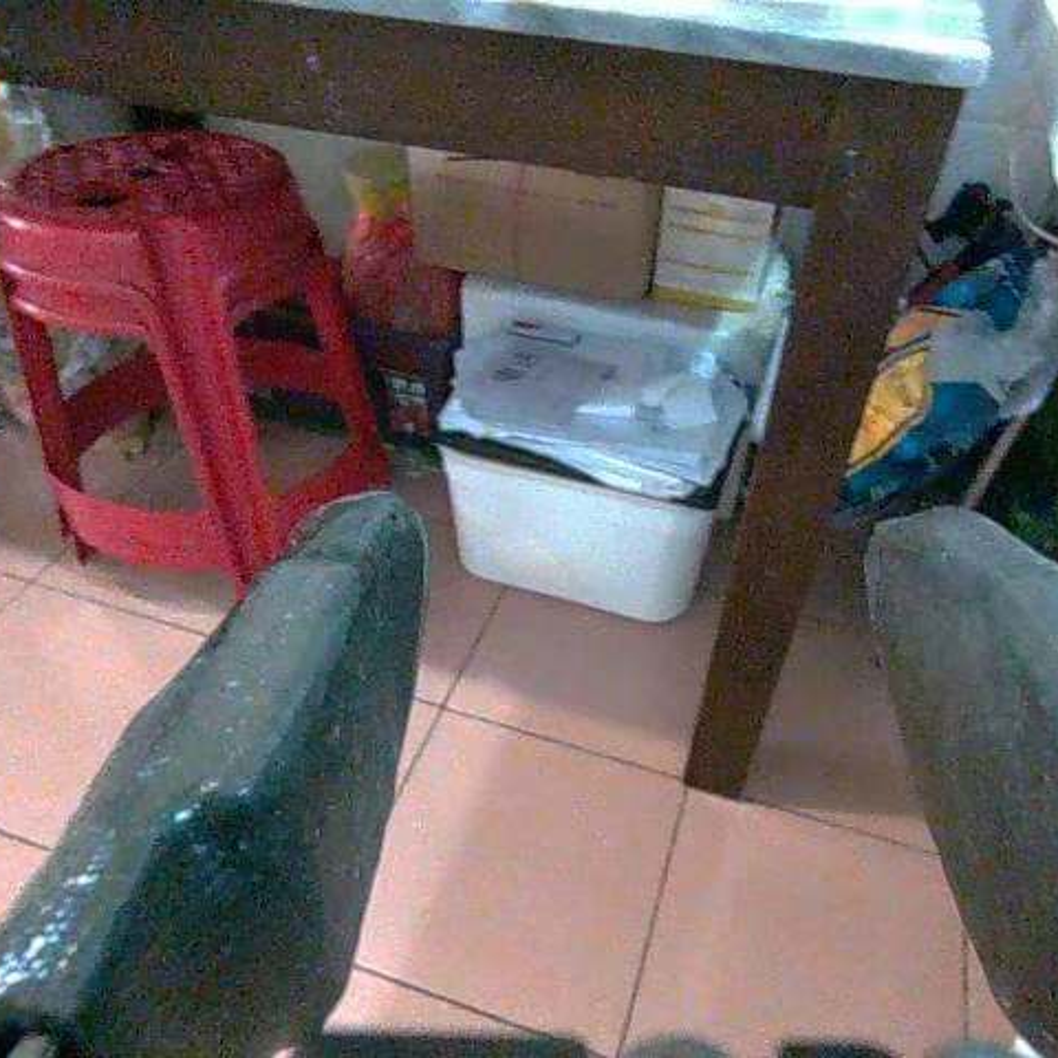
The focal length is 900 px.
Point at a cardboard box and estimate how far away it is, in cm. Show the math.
Position in the image: (534, 225)
Endpoints: (415, 207), (652, 244)
Size in the image = √((652 − 415)² + (244 − 207)²) = 240 px
True size ≈ 29.4 cm
Distance = focal length × true size / size in the image = 900 × 29.4 / 240 = 110.2 cm
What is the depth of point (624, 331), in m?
1.069
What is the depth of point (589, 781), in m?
0.929
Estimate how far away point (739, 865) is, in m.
0.869
